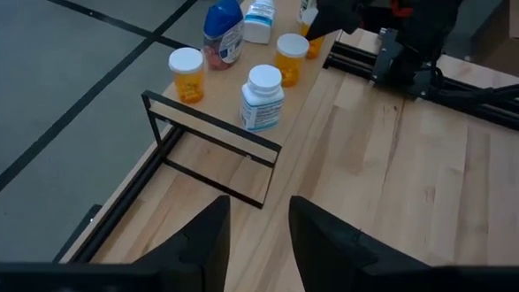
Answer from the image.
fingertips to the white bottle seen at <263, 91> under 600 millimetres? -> Yes.
